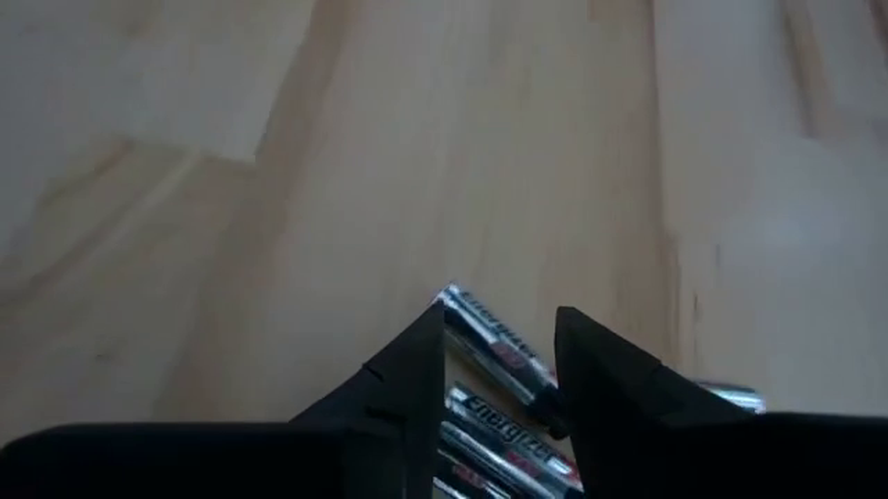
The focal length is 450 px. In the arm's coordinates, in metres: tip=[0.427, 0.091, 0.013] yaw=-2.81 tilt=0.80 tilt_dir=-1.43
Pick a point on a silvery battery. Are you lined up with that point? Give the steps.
Silvery battery: pixel (489, 337)
Going straight down, the gripper lands at: (478, 340)
Error right in the image ≈ 0.003 m
Error up in the image ≈ 0.001 m
Image right, in the arm's axes = (cos(yaw), sin(yaw)) = (cos(-2.81), sin(-2.81)) = (-0.946, -0.326)
Image up, in the arm's axes = (-sin(yaw), cos(yaw)) = (0.326, -0.946)
Move = error right × image right + error up × image up = 0.003 × (-0.946, -0.326) + 0.001 × (0.326, -0.946) = (-0.003, -0.002) m
Goal = tip + move = (0.427, 0.091) + (-0.003, -0.002) = (0.424, 0.089) m
Distance to move = √((-0.003)² + (-0.002)²) = 0.004 m
Lined up (within 0.02 m)? 0.004 < 0.02, so yes
